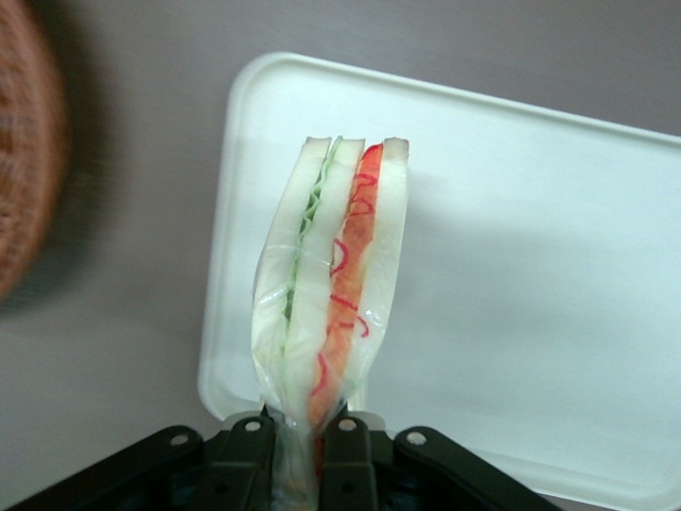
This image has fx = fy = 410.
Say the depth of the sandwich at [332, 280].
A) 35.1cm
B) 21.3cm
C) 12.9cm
C) 12.9cm
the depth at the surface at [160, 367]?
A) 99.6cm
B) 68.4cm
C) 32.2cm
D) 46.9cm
C) 32.2cm
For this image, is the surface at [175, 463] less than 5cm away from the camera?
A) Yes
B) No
B) No
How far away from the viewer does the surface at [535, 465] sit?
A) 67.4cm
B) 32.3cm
B) 32.3cm
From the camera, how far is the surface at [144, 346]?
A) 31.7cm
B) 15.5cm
A) 31.7cm
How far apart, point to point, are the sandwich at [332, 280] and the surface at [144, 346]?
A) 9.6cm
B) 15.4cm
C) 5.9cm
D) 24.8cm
D) 24.8cm
